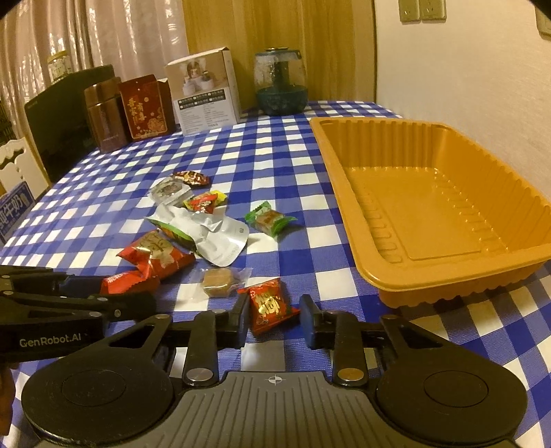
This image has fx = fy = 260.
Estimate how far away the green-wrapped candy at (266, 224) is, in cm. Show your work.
Real size ≈ 2.4 cm
Opposite edges: (262, 232), (275, 210)
Size in pixels = √((275 − 262)² + (232 − 210)²) = 26 px
Distance from the camera = focal length × real size ÷ size in pixels = 260 × 2.4 ÷ 26 = 24.0 cm
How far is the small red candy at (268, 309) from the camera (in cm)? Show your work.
Real size ≈ 2.7 cm
Opposite edges: (256, 285), (277, 325)
Size in pixels = √((277 − 256)² + (325 − 285)²) = 45 px
Distance from the camera = focal length × real size ÷ size in pixels = 260 × 2.7 ÷ 45 = 15.6 cm
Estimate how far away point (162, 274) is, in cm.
19.4
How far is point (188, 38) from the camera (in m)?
0.49
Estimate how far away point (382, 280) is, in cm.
10.6
